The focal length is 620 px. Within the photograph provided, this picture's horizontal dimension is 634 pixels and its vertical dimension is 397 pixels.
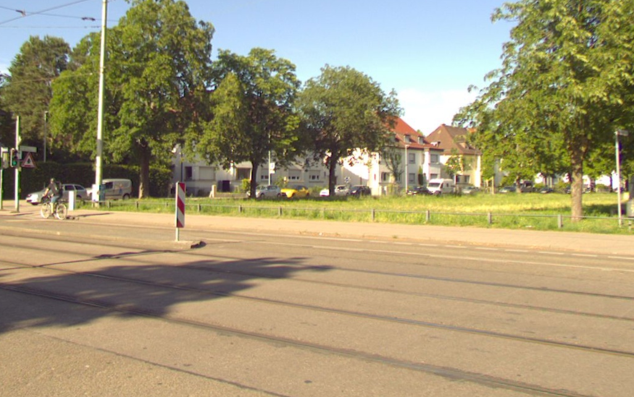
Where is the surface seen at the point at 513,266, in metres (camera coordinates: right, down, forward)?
(3.37, 1.14, 11.65)

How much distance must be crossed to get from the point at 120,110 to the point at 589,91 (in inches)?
997

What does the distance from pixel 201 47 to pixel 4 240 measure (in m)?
23.3

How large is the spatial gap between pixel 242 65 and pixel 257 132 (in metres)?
4.71

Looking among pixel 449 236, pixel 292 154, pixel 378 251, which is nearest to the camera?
pixel 378 251

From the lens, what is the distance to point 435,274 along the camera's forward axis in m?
10.1

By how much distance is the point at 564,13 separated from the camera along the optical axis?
20982 mm

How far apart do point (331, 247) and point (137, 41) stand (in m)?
22.6

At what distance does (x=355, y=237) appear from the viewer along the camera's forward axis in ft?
62.8

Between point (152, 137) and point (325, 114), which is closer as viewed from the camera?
point (152, 137)

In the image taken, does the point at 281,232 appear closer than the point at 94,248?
No

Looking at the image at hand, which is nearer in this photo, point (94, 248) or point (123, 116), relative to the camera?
point (94, 248)

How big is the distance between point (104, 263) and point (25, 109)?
66.7m

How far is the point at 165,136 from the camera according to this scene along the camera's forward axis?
4157 centimetres

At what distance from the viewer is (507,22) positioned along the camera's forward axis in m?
22.0

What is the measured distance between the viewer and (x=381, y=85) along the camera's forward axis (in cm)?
5203

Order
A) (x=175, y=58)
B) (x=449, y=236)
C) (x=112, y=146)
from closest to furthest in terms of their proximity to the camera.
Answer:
(x=449, y=236), (x=112, y=146), (x=175, y=58)

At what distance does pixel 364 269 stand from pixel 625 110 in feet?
47.2

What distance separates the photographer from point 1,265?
9.97 m

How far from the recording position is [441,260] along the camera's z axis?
41.4 feet

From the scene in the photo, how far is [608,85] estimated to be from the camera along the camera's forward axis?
19.2 metres

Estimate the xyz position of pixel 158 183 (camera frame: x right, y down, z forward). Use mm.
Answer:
(-15009, -1338, 56870)

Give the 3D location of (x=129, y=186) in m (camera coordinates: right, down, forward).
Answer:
(-15.56, -0.90, 49.73)
